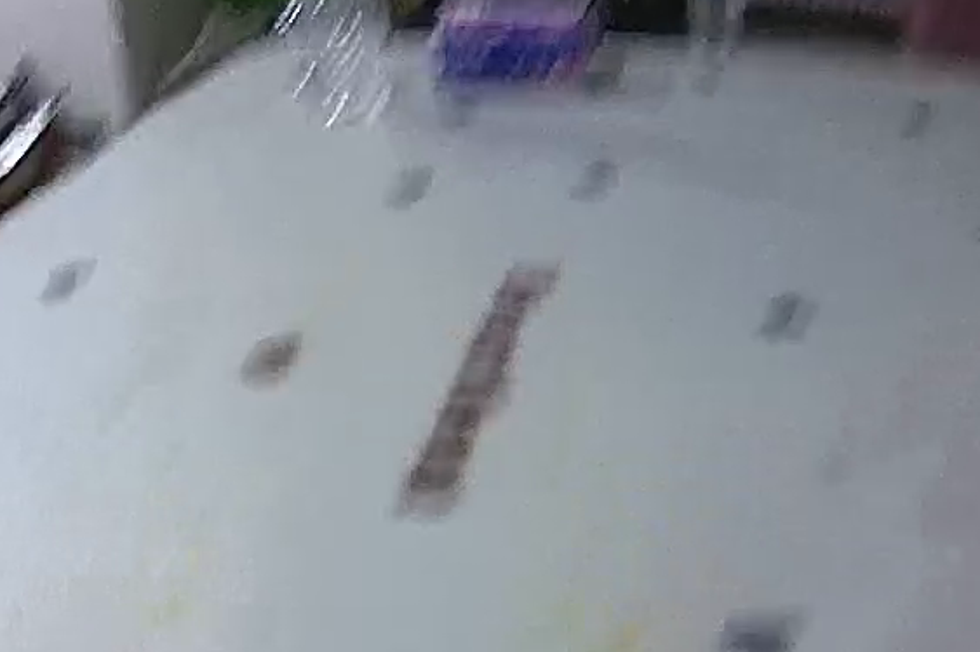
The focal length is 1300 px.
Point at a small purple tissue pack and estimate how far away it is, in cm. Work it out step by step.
Pixel: (500, 37)
Edge pixels: (436, 35), (603, 35)
Apparent size = 603 - 436 = 167 px
Real size ≈ 12.8 cm
Distance from the camera = focal length × real size / apparent size = 1300 × 12.8 / 167 = 99.6 cm
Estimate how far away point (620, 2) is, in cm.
199.9
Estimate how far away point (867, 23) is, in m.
1.85
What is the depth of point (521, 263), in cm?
69.2
